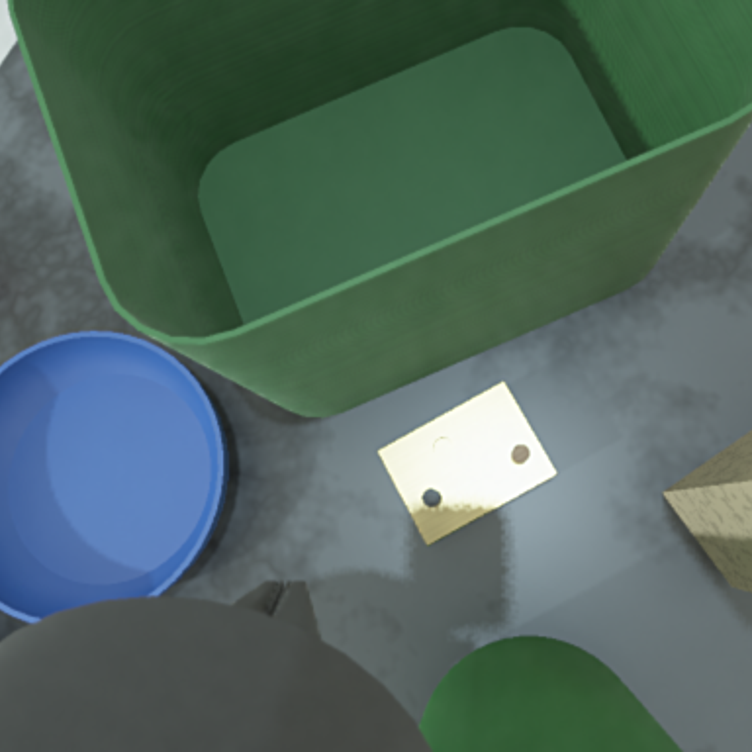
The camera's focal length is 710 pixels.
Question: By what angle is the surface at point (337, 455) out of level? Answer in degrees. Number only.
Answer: 0

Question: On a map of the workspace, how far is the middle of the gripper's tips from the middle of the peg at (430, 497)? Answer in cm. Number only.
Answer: 3.3

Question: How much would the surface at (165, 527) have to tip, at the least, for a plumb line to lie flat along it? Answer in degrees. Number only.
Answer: 90

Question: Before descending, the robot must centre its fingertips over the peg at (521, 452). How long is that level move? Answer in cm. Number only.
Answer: 7.2

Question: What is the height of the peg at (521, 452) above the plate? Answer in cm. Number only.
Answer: 1.2

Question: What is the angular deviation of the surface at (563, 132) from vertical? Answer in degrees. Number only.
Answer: 90

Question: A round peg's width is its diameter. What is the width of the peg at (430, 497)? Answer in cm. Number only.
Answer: 0.8

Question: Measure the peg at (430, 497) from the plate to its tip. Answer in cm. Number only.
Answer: 1.3

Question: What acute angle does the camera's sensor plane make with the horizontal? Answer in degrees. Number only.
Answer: 14

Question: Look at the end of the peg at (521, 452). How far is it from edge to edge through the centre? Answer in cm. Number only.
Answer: 0.8

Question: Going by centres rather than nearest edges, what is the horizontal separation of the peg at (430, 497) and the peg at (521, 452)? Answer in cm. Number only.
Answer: 4.0

